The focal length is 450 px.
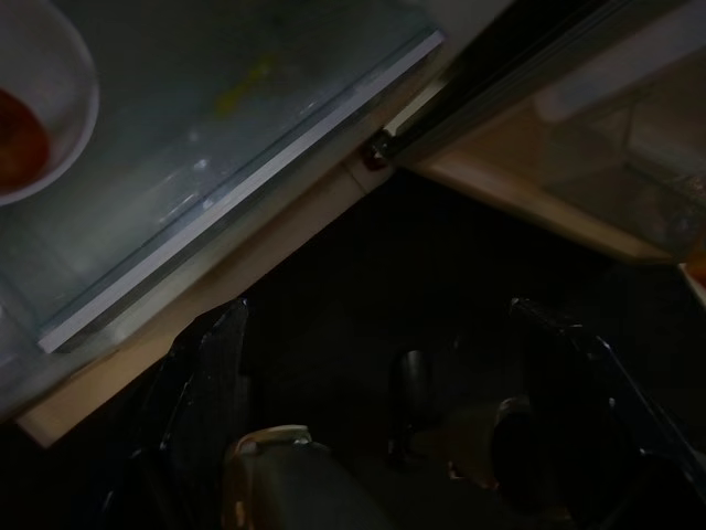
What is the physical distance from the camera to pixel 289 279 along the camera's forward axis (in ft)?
2.207

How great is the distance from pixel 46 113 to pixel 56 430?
446 millimetres

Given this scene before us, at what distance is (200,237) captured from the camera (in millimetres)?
363

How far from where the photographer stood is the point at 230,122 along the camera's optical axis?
1.310ft

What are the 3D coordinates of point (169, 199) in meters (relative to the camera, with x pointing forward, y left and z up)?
(0.382, 0.160, 0.055)

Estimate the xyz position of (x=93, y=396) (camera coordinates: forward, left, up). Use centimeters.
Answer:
(58.8, 34.6, -17.3)

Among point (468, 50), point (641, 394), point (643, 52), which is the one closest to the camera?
point (641, 394)

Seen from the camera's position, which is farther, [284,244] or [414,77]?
[284,244]

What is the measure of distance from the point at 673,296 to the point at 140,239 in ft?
3.216

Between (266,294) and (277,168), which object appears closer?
(277,168)

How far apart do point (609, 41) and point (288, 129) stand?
0.264 m

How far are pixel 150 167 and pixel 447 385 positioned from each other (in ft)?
1.842

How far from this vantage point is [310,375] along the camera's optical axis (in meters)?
0.677

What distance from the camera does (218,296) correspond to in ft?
2.110

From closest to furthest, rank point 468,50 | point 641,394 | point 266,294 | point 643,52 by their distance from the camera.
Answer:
point 641,394
point 643,52
point 468,50
point 266,294

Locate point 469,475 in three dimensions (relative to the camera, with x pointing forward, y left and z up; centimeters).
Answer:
(46.0, -11.3, -21.5)

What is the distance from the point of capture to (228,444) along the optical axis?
97 millimetres

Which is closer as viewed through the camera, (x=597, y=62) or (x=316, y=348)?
(x=597, y=62)

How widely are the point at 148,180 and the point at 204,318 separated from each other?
0.325 metres

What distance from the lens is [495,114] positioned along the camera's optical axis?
1.602 ft

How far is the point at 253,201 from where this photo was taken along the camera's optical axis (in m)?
0.389

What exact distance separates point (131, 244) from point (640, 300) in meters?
0.907

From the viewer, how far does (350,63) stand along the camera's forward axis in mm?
439
